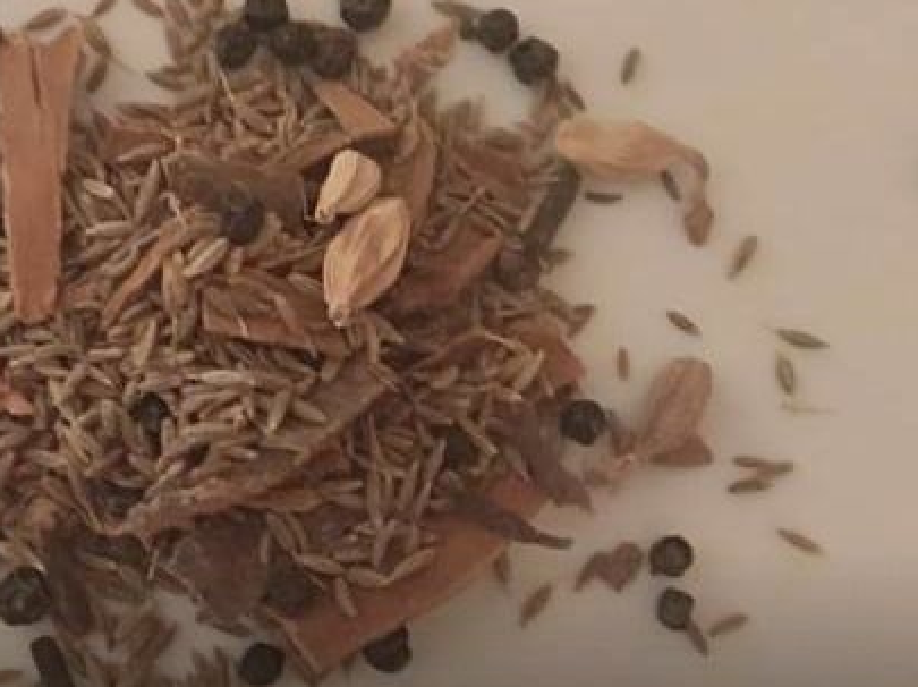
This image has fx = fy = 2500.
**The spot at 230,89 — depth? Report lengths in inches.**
about 10.1in

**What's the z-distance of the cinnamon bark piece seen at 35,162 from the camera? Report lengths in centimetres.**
about 25.1cm

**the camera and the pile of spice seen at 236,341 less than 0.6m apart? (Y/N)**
Y

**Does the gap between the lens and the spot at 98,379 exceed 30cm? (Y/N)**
N

